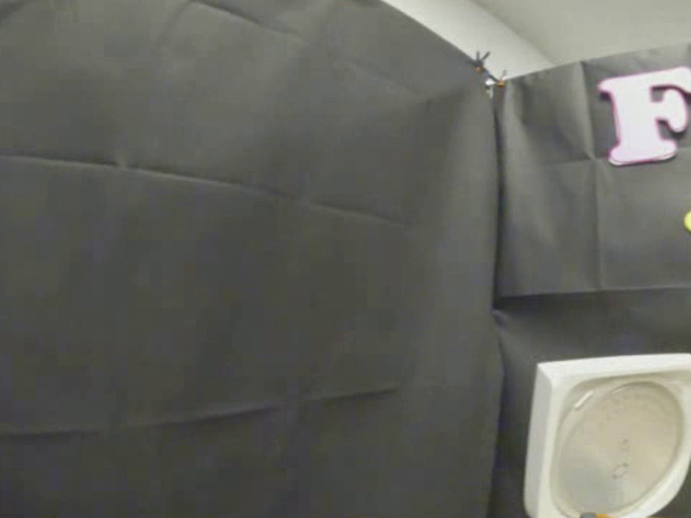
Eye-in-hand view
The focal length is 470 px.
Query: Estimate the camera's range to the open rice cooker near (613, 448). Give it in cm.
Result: around 43.2 cm
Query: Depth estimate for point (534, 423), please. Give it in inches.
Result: around 17.6 in
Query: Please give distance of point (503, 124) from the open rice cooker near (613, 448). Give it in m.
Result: around 1.286 m
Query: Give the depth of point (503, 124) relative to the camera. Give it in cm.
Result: around 142.8 cm
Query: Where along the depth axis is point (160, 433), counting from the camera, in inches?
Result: around 23.9 in
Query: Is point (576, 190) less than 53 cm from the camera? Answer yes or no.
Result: no
